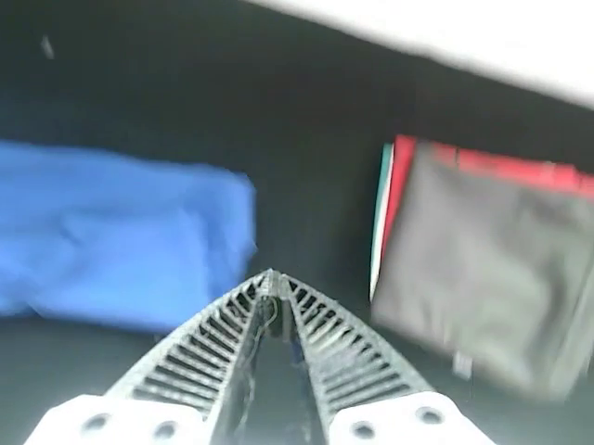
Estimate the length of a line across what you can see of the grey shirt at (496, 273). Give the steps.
True size: about 15.2 cm
Edges: (468, 356), (526, 186)
Size in pixels = sqrt((526 - 468)^2 + (356 - 186)^2) = 180 px
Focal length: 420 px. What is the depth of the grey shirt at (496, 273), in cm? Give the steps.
Depth = focal length * true size / size in pixels = 420 * 15.2 / 180 = 35.5 cm
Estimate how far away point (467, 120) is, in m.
0.44
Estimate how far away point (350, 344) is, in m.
0.10
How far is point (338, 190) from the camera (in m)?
0.40
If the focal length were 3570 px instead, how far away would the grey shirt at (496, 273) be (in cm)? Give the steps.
Depth = focal length * true size / size in pixels = 3570 * 15.2 / 180 = 301.5 cm
